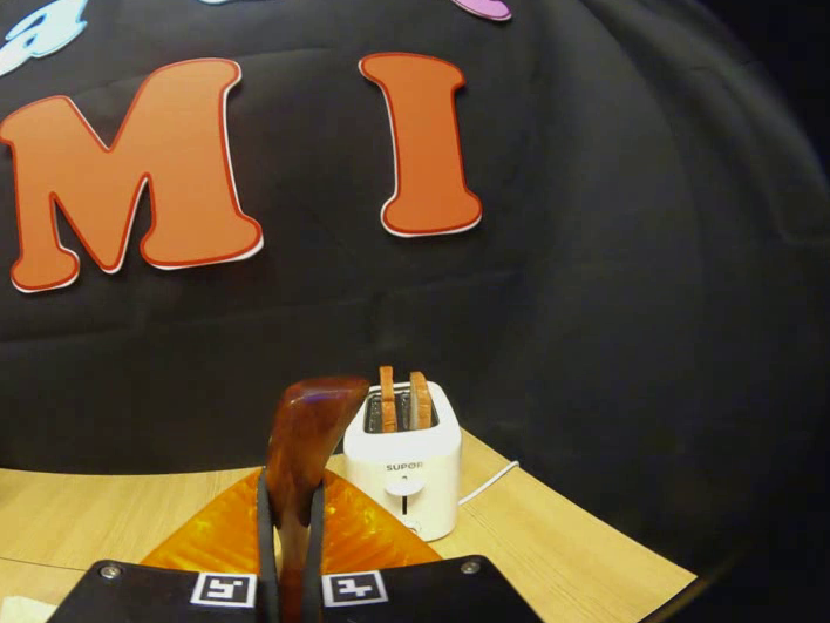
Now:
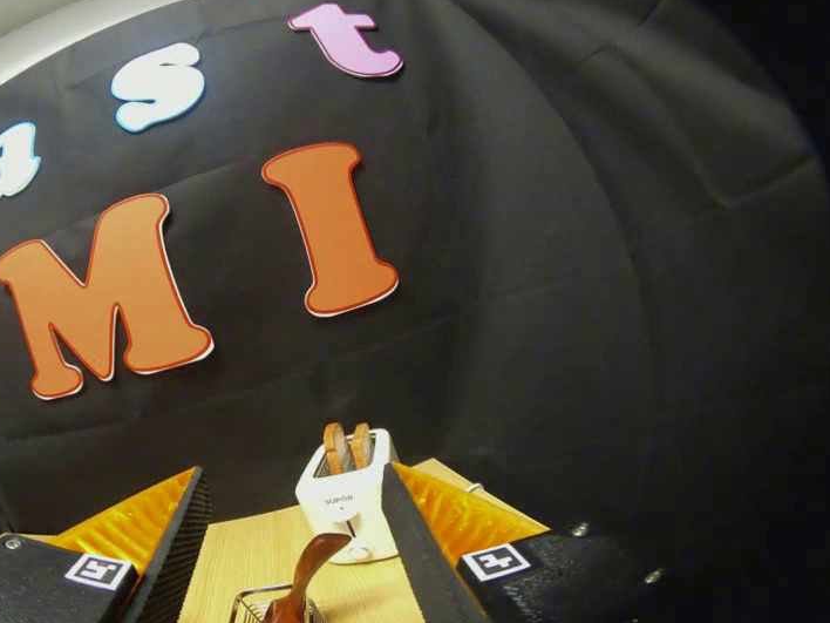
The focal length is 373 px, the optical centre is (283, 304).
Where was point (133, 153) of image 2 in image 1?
[204, 23]
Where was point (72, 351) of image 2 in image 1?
[73, 230]
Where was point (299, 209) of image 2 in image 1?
[394, 111]
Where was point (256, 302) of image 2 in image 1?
[323, 204]
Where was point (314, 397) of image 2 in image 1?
[364, 331]
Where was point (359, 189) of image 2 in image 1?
[459, 111]
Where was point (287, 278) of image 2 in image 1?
[365, 183]
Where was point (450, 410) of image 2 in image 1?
[493, 374]
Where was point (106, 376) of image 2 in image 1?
[111, 266]
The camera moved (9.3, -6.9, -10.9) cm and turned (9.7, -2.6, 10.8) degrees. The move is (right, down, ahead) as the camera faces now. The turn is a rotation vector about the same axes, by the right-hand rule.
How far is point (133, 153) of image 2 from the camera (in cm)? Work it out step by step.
Match in image 1: (204, 23)
Lens distortion: too large to triangulate
Depth by eye: about 57.1 cm
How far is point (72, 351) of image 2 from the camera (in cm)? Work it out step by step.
Match in image 1: (73, 230)
Lens distortion: too large to triangulate
Depth by eye: about 54.2 cm
